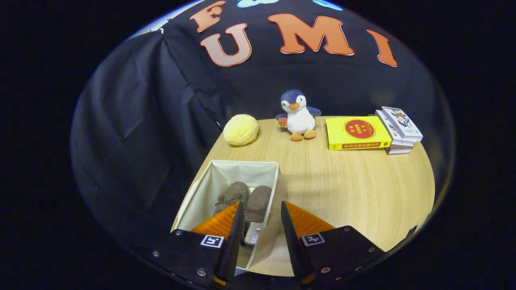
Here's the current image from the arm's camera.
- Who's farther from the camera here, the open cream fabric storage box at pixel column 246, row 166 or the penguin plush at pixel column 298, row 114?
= penguin plush
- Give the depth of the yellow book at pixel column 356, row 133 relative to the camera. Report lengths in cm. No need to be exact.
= 42
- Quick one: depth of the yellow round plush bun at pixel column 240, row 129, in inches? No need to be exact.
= 21
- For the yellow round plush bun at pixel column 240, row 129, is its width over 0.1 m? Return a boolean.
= true
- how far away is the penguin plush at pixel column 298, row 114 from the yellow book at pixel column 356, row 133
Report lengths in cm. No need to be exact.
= 25
